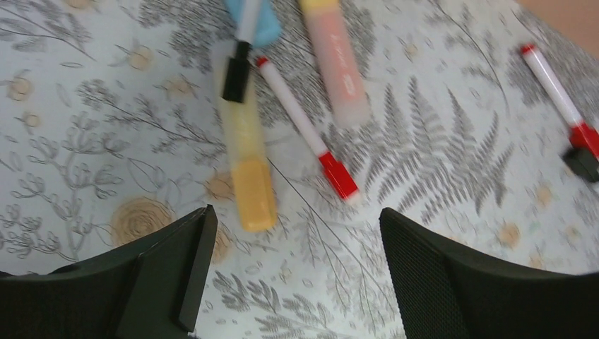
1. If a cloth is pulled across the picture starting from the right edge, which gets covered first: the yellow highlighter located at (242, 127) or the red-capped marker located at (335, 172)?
the red-capped marker
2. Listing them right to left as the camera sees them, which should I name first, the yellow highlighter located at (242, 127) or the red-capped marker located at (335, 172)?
the red-capped marker
